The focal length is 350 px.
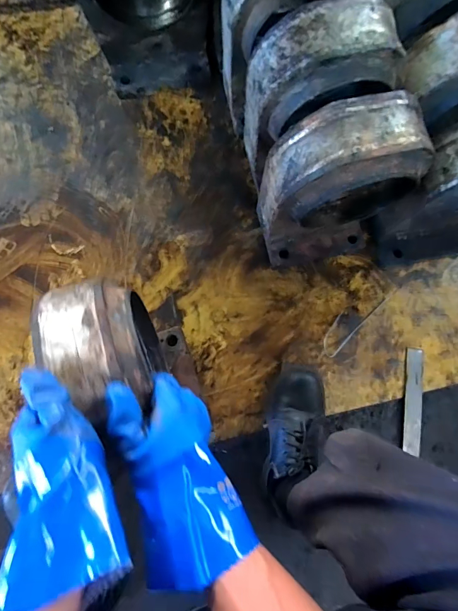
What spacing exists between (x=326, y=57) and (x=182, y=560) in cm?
58.6

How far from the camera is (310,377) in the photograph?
0.656 m

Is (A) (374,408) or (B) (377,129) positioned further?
(A) (374,408)

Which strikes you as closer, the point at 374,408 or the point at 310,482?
the point at 310,482

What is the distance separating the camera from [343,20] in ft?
1.489

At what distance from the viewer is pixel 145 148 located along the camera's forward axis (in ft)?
2.434

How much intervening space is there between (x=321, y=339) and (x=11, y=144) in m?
0.755

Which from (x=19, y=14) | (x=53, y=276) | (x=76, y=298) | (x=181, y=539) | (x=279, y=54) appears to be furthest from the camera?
(x=19, y=14)

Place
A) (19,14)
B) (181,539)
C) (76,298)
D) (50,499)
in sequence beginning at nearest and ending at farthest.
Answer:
(50,499)
(181,539)
(76,298)
(19,14)

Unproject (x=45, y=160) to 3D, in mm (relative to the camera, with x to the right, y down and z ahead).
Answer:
(-381, -301, 730)

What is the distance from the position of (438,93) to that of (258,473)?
0.699 meters

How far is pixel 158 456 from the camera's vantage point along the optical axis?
0.343 m

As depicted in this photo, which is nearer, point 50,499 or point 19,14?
point 50,499

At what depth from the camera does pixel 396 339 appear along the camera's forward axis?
74.2 centimetres

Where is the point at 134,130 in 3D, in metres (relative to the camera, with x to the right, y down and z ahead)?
(-0.201, -0.370, 0.744)

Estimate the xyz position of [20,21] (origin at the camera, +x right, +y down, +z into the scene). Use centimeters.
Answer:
(-45.5, -61.8, 76.9)

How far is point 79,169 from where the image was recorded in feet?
2.383

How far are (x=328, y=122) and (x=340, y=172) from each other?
0.206 ft

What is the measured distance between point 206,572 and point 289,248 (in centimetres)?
55.2

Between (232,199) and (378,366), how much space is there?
461 mm

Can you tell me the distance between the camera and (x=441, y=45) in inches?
19.70

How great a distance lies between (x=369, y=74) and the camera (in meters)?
0.473

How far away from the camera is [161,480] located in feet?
1.120
